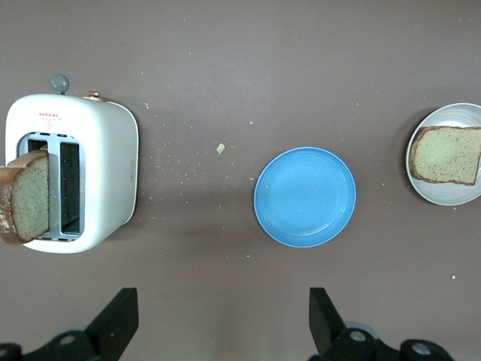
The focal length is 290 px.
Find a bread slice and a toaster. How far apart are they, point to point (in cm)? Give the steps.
Bread slice: at (24, 178), depth ~ 34.3 cm
Toaster: at (89, 133), depth ~ 38.5 cm
Offset across the image ~ 8.2 cm
Depth offset = 38.5 - 34.3 = 4.2 cm
Straight-line distance = sqrt(offset across the image**2 + depth offset**2) = sqrt(8.2**2 + 4.2**2) = 9.2 cm
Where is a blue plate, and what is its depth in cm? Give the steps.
Pixel: (304, 193)
Opposite edges: (268, 233), (341, 160)
Size in pixels = sqrt((341 - 268)**2 + (233 - 160)**2) = 103 px
True size ~ 19.9 cm
Distance from the camera = focal length * true size / size in pixels = 290 * 19.9 / 103 = 56.0 cm
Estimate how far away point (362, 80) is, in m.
0.547
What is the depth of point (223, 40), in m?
0.522
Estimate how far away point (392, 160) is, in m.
0.578
